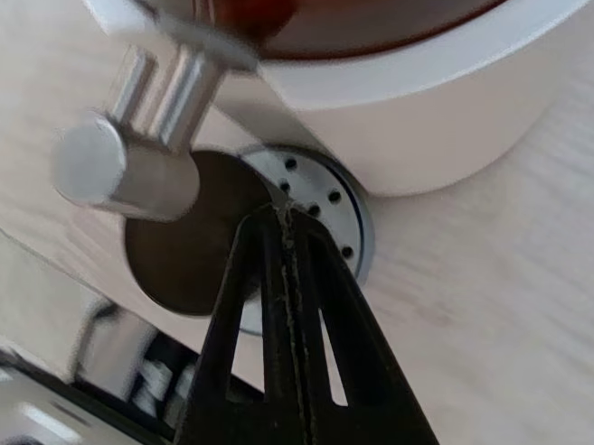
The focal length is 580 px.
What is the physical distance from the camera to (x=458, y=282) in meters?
0.37

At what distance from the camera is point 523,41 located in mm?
152

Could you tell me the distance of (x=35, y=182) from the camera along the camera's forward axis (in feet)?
1.47

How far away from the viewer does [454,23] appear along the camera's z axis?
158mm

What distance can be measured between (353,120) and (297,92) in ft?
0.07

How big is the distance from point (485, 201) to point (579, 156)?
5.7 centimetres

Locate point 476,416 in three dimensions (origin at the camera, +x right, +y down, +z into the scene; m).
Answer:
(0.110, 0.121, 0.367)

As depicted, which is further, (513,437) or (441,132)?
(513,437)

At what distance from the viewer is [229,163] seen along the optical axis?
0.814 feet

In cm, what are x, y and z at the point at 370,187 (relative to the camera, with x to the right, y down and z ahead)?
(4.1, -2.0, 34.5)

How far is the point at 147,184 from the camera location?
162mm

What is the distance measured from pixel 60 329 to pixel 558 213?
1186mm

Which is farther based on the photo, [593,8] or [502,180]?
[502,180]

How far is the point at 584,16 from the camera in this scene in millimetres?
167

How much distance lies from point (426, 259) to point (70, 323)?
1.10 m

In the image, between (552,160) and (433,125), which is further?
(552,160)

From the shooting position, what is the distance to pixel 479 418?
36.6cm

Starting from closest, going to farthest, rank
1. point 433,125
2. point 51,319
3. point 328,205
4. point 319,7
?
point 319,7 < point 433,125 < point 328,205 < point 51,319

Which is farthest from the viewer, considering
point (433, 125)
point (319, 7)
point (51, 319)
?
point (51, 319)

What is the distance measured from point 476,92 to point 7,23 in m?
0.43

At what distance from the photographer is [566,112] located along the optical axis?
0.37m

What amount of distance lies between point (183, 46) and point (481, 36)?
8.3 centimetres

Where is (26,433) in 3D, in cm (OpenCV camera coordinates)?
(-23.3, 18.2, 46.3)
